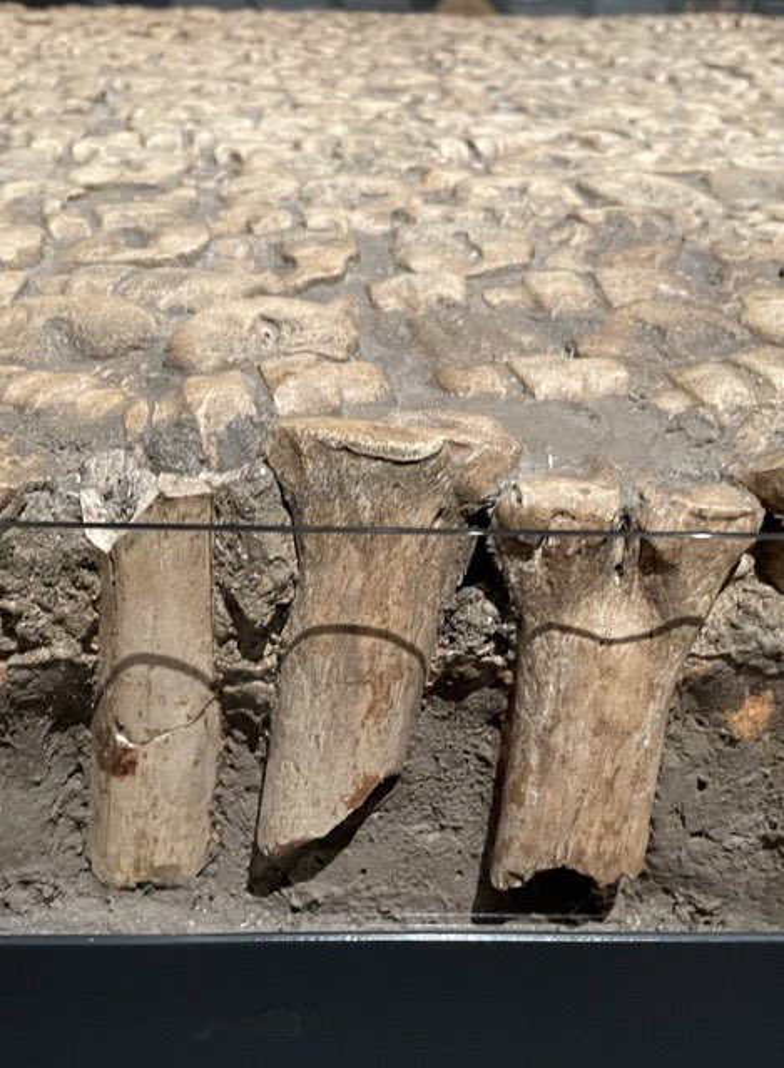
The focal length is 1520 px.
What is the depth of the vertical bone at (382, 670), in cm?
33.9
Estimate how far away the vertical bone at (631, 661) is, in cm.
33.9
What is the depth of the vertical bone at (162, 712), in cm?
34.1
